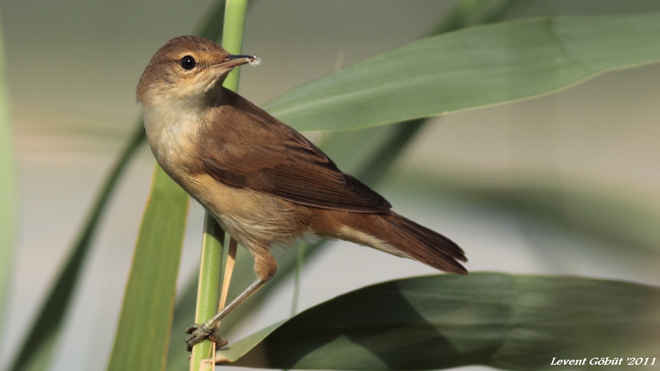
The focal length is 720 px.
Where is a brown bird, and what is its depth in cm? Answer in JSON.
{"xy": [261, 171], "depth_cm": 23.7}
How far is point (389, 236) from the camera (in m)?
0.23
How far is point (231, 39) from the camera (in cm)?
21.6
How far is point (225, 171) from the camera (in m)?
0.23
